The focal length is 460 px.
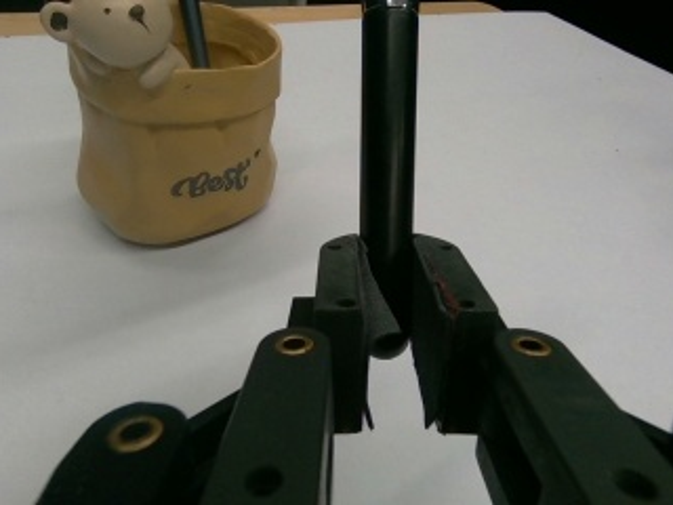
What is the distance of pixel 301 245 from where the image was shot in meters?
0.212

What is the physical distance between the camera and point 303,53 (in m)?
0.369

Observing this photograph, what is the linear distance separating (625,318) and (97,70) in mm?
239

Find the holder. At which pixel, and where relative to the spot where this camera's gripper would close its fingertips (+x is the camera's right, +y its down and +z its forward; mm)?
(177,135), offset (-68, -49, 50)

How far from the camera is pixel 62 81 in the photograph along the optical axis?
0.918ft

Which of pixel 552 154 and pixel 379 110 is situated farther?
pixel 552 154

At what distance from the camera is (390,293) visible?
9.2 cm

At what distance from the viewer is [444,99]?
34.9 centimetres

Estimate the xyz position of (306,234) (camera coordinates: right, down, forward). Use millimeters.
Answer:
(-14, -8, 217)

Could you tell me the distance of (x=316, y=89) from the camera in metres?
0.327

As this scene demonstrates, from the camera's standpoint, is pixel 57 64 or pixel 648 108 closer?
pixel 57 64

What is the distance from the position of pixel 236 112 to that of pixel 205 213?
0.150 ft

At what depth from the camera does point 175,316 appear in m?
0.174

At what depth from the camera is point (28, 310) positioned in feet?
0.543

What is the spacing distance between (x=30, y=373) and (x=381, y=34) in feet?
0.492

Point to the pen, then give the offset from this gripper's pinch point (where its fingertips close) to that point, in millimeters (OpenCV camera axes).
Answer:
[385, 158], offset (-2, -25, -30)

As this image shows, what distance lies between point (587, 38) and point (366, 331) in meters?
0.605

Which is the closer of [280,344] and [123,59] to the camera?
[280,344]

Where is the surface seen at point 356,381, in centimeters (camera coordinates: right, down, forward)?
(0.3, 2.1, 7.6)
